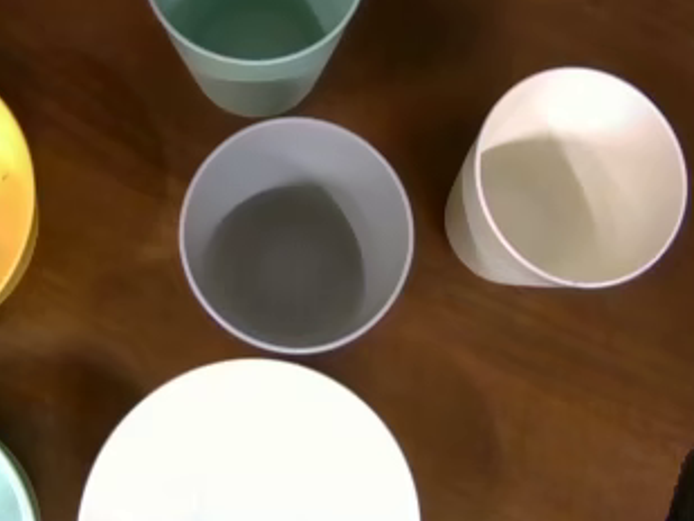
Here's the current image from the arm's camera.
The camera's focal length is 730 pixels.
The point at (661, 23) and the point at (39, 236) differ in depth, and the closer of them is the point at (39, 236).
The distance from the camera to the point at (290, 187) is 30.1 cm.
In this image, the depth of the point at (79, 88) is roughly 32.2 cm.
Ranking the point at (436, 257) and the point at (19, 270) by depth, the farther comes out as the point at (436, 257).
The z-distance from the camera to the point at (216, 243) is 29.4 cm.
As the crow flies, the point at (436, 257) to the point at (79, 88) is 17.7 cm.
